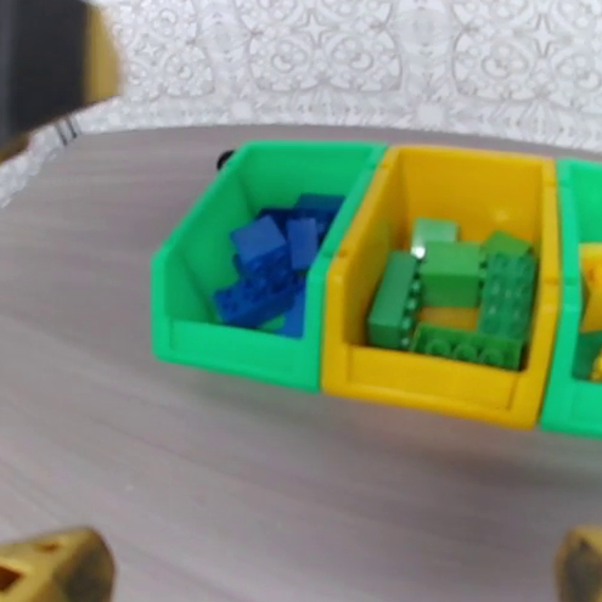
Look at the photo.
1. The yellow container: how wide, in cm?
12.1 cm
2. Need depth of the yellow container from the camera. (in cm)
34.4 cm
